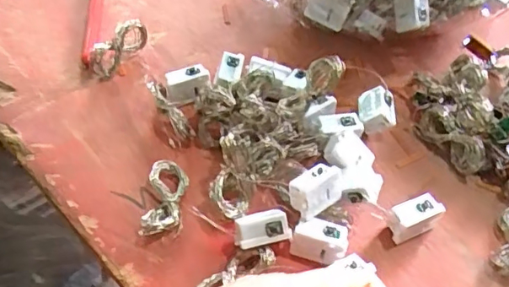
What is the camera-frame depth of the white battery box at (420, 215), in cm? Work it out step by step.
Edges: (389, 228), (442, 204)
Actual span across the view ~ 3.2 cm
Apparent span = sqrt((442 - 389)**2 + (228 - 204)**2) = 58 px
Focal length ~ 540 px
Distance = focal length * actual span / apparent span = 540 * 3.2 / 58 = 29.8 cm
